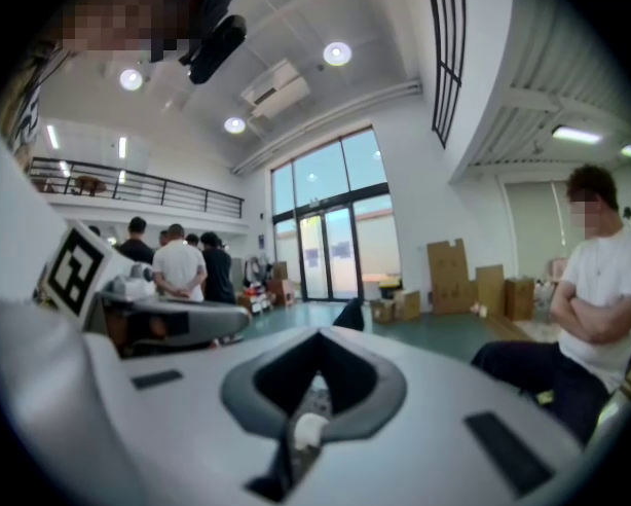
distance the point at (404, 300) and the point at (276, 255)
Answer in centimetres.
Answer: Looks like 374.2 cm.
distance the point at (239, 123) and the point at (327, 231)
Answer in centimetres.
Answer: Looks like 385.7 cm.
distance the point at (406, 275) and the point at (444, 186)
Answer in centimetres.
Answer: Looks like 192.2 cm.
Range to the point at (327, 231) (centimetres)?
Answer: Approximately 398.0 cm.
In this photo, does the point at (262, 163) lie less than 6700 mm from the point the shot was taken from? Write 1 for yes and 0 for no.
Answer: 1
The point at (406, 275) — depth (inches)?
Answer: Depth: 109.0 in.
